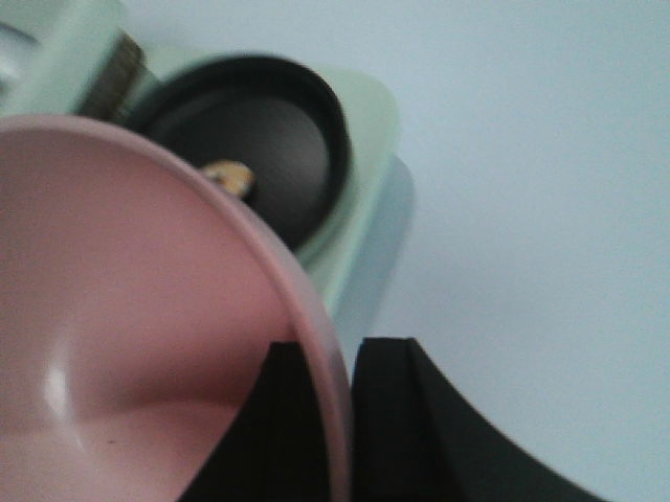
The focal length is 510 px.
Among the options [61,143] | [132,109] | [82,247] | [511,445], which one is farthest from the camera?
[132,109]

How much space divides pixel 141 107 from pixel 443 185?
208mm

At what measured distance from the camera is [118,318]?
5.92 inches

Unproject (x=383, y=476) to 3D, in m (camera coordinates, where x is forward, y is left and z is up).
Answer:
(0.074, -0.007, -0.034)

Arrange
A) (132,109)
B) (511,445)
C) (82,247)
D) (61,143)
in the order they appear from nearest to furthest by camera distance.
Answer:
(511,445) → (61,143) → (82,247) → (132,109)

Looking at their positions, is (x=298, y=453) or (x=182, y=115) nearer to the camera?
(x=298, y=453)

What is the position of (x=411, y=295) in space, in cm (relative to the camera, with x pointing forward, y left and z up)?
(33.0, -5.1, -3.6)

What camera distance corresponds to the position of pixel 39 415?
0.497 ft

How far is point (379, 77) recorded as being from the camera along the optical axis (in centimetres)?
38.8

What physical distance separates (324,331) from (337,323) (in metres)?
0.240

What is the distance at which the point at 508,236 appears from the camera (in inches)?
13.00

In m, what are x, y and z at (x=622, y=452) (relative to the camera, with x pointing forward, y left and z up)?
(0.281, -0.157, -0.115)

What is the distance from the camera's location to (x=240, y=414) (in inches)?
3.34

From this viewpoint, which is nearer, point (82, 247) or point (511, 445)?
point (511, 445)

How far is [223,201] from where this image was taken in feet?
0.333

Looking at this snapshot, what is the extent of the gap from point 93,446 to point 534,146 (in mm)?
307

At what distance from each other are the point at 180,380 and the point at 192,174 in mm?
73

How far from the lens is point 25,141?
0.385 ft

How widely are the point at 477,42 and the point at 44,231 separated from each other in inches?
13.28

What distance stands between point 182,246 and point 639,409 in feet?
0.893

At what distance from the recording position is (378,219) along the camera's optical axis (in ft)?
1.154

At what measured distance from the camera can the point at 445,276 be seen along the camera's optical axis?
0.330m

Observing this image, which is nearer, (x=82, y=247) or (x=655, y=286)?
(x=82, y=247)
